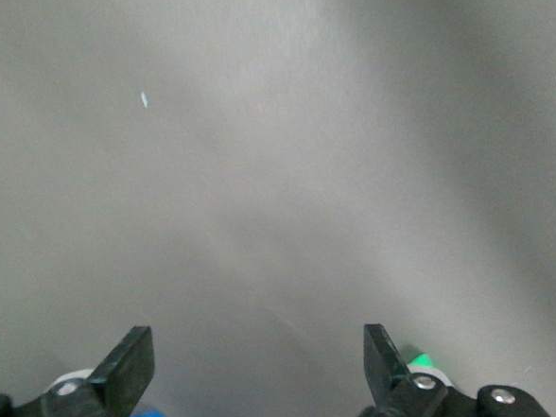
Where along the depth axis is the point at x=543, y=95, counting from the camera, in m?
0.318 meters
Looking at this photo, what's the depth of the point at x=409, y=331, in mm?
373 millimeters
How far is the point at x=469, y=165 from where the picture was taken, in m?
0.336 meters
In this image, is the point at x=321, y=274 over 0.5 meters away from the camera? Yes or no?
no
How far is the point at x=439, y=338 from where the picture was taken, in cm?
37.1 centimeters
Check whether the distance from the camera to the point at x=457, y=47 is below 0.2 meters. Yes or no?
no
